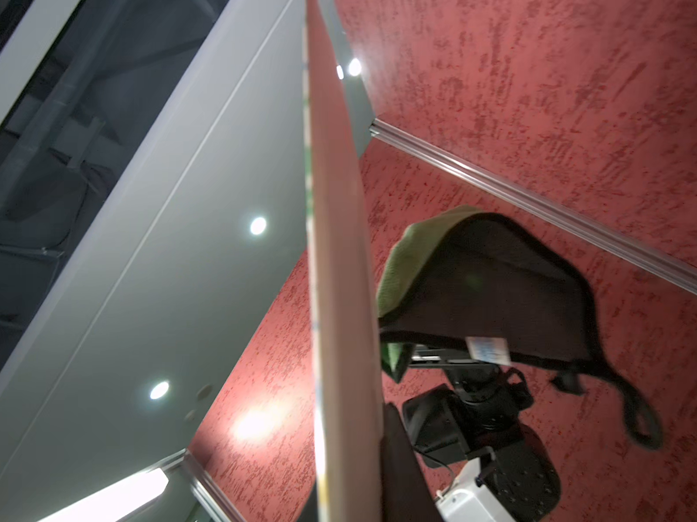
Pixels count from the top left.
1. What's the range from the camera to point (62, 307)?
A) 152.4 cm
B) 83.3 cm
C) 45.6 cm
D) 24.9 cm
A)
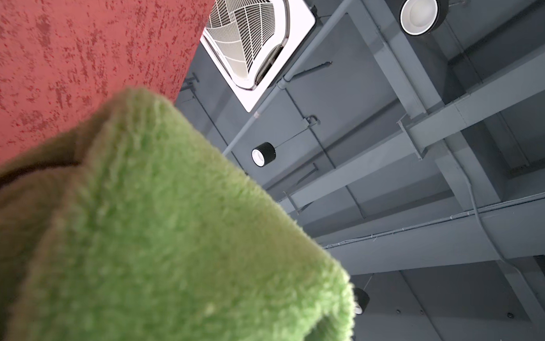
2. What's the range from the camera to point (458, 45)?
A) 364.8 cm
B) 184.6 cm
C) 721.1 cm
B)
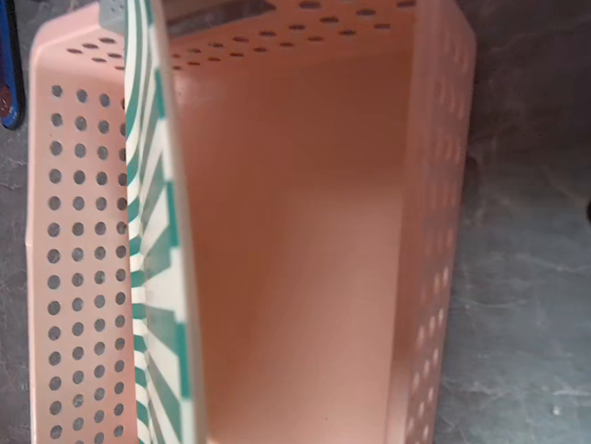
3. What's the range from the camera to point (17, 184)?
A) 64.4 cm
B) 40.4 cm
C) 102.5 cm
B)
